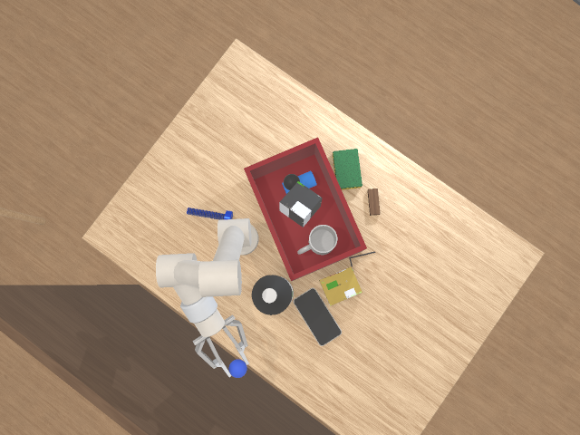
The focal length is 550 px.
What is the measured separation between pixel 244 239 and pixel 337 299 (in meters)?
0.311

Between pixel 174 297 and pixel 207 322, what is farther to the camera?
pixel 174 297

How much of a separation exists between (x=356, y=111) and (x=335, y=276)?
1.173 metres

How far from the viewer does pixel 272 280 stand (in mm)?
1192

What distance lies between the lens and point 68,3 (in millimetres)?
2496

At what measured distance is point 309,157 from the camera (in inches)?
58.30

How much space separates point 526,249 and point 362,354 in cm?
50.8

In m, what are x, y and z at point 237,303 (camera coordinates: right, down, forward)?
(-0.136, 0.224, 1.442)

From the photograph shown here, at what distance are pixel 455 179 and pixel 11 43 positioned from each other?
205.9 cm

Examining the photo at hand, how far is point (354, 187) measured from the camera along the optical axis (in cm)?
144.6

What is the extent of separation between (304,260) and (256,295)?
0.936 feet

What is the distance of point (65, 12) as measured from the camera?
2491mm

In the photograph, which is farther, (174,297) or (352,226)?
(174,297)

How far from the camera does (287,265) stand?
1331mm

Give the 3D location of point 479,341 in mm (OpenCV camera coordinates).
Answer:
(487, 317, 1415)

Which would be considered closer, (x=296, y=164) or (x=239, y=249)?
(x=239, y=249)

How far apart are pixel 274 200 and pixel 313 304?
29.2cm

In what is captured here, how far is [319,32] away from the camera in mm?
2450

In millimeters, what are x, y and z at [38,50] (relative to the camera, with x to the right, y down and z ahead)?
(-1127, -749, 2473)

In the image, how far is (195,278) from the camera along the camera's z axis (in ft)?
3.430

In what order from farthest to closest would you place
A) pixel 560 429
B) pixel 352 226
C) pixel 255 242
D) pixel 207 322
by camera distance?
pixel 560 429
pixel 255 242
pixel 352 226
pixel 207 322

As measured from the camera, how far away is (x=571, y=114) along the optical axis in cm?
237.8

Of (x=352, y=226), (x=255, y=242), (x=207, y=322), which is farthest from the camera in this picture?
(x=255, y=242)
